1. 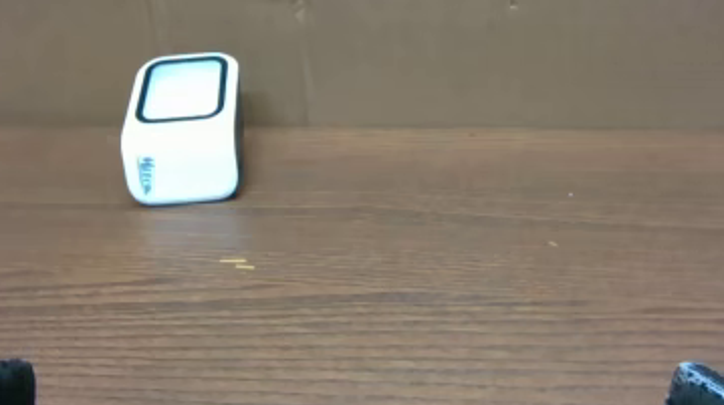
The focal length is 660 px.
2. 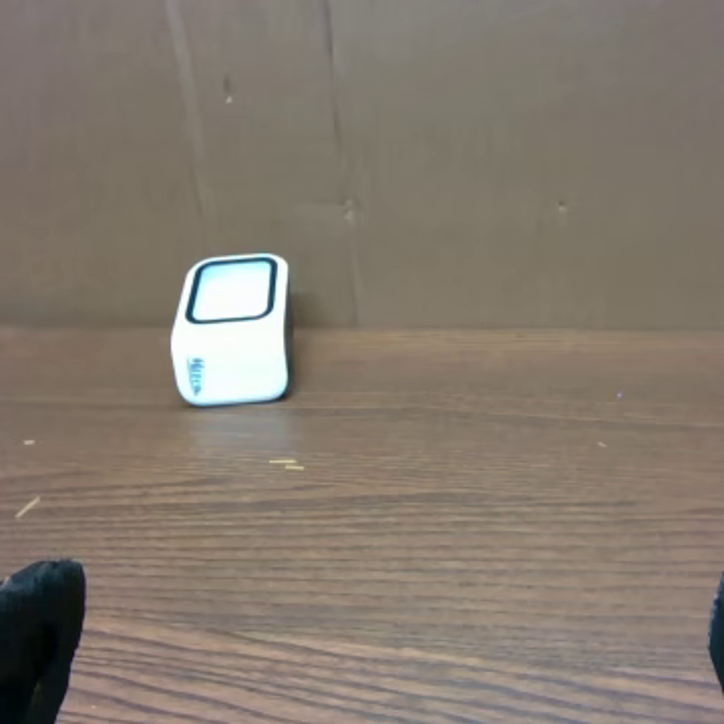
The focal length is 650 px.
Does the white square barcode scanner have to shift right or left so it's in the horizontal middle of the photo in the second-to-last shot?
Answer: Right.
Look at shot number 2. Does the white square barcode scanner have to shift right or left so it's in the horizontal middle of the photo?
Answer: Right.
